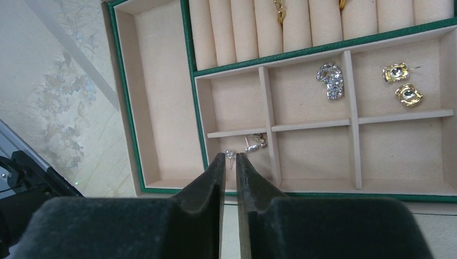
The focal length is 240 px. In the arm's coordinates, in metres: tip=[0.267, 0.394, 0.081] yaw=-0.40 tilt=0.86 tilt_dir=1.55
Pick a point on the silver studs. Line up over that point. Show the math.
Silver studs: pixel (254, 143)
Spot straight below the gripper: (243, 150)
Gap right in the picture ~ 0.008 m
Gap up in the picture ~ 0.007 m
Picture right, in the arm's axes = (cos(yaw), sin(yaw)) = (cos(-0.40), sin(-0.40)) = (0.921, -0.389)
Picture up, in the arm's axes = (-sin(yaw), cos(yaw)) = (0.389, 0.921)
Move = gap right * picture right + gap up * picture up = 0.008 * (0.921, -0.389) + 0.007 * (0.389, 0.921) = (0.010, 0.003) m
Goal = tip + move = (0.267, 0.394) + (0.010, 0.003) = (0.277, 0.397) m
Distance to move = sqrt(0.010**2 + 0.003**2) = 0.010 m
Lined up before moving (within 0.02 m)? 0.010 < 0.02, so yes
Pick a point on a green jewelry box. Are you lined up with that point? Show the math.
Green jewelry box: pixel (200, 108)
Spot straight below the gripper: (243, 150)
Gap right in the picture ~ -0.026 m
Gap up in the picture ~ 0.031 m
Picture right, in the arm's axes = (cos(yaw), sin(yaw)) = (cos(-0.40), sin(-0.40)) = (0.921, -0.389)
Picture up, in the arm's axes = (-sin(yaw), cos(yaw)) = (0.389, 0.921)
Move = gap right * picture right + gap up * picture up = -0.026 * (0.921, -0.389) + 0.031 * (0.389, 0.921) = (-0.012, 0.039) m
Goal = tip + move = (0.267, 0.394) + (-0.012, 0.039) = (0.255, 0.433) m
Distance to move = sqrt((-0.012)**2 + 0.039**2) = 0.041 m
Lined up (within 0.02 m)? 0.041 >= 0.02, so no
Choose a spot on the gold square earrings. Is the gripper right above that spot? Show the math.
Gold square earrings: pixel (409, 95)
Spot straight below the gripper: (243, 150)
Gap right in the picture ~ 0.098 m
Gap up in the picture ~ 0.038 m
Picture right, in the arm's axes = (cos(yaw), sin(yaw)) = (cos(-0.40), sin(-0.40)) = (0.921, -0.389)
Picture up, in the arm's axes = (-sin(yaw), cos(yaw)) = (0.389, 0.921)
Move = gap right * picture right + gap up * picture up = 0.098 * (0.921, -0.389) + 0.038 * (0.389, 0.921) = (0.105, -0.003) m
Goal = tip + move = (0.267, 0.394) + (0.105, -0.003) = (0.372, 0.391) m
Distance to move = sqrt(0.105**2 + (-0.003)**2) = 0.105 m
Lined up (within 0.02 m)? 0.105 >= 0.02, so no
